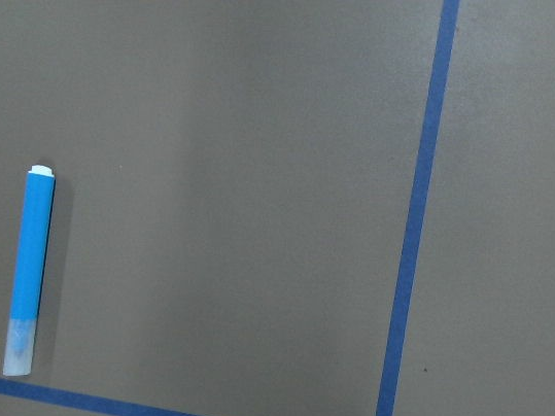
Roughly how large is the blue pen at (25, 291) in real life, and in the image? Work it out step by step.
Actual size ≈ 13.3 cm
Edges: (15, 375), (42, 166)
Size in the image = sqrt((42 - 15)^2 + (375 - 166)^2) = 211 px
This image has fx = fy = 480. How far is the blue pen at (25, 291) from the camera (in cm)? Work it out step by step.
Depth = focal length * actual size / size in the image = 480 * 13.3 / 211 = 30.3 cm
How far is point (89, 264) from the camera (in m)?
0.308
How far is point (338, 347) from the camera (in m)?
0.296
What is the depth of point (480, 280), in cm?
29.3
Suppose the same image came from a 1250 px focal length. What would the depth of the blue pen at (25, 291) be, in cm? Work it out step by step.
Depth = focal length * actual size / size in the image = 1250 * 13.3 / 211 = 78.8 cm
